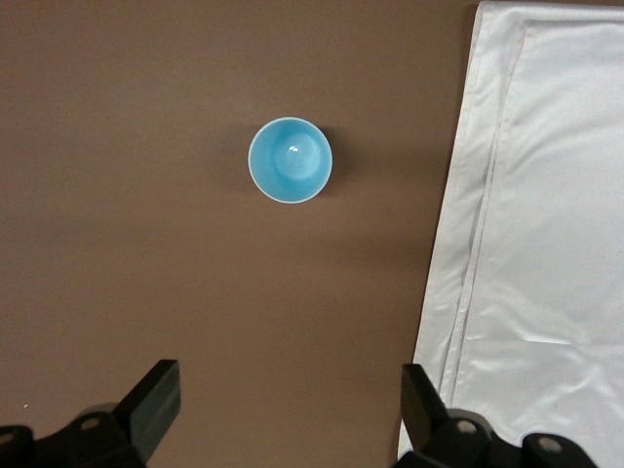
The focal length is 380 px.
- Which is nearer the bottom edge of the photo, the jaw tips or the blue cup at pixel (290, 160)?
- the jaw tips
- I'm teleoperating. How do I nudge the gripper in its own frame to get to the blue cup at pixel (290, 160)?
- 0.018 m to the left, 0.126 m up and 0.268 m forward
